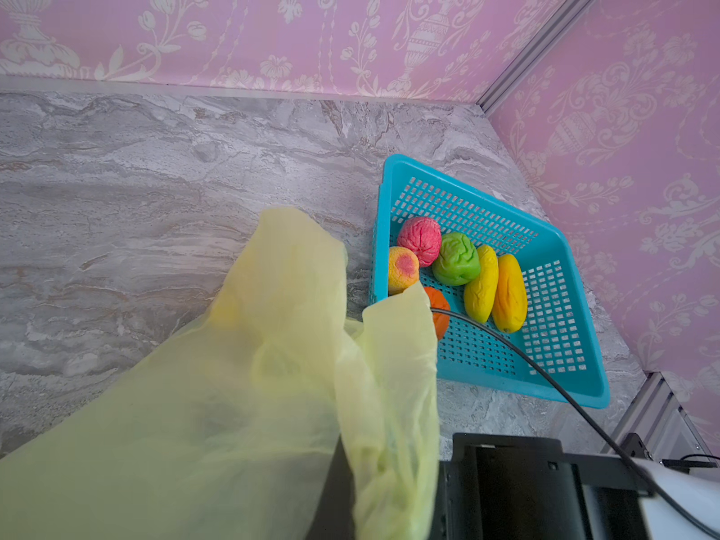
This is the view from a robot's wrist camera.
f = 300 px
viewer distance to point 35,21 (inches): 13
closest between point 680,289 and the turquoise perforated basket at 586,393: turquoise perforated basket at 586,393
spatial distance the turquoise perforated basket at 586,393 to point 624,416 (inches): 11
